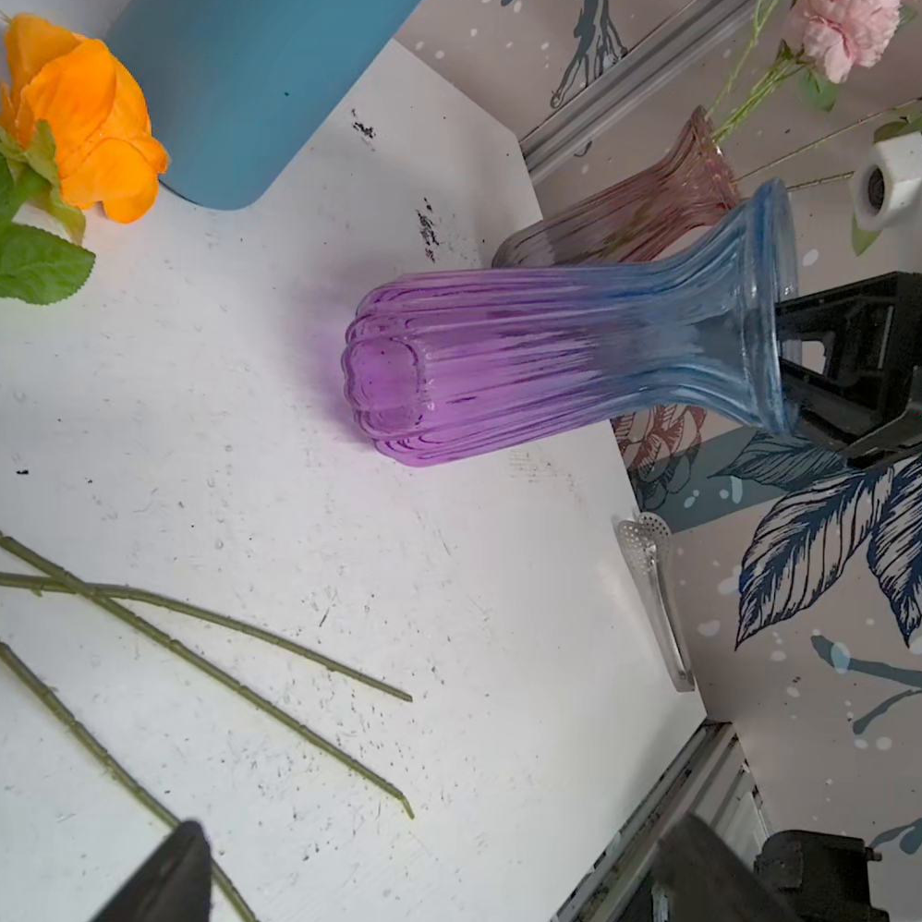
A lid slides in horizontally and hides the orange rose at column 79, row 93 only after hiding the matte blue cylindrical vase at column 246, row 35. From which side of the image does it enter: right or left?
A) left
B) right
B) right
If the gripper pushed the orange rose at column 79, row 93 sideways away from itself, which way would the orange rose at column 79, row 93 slide, right or left, from the camera's view?
A) left
B) right
A) left
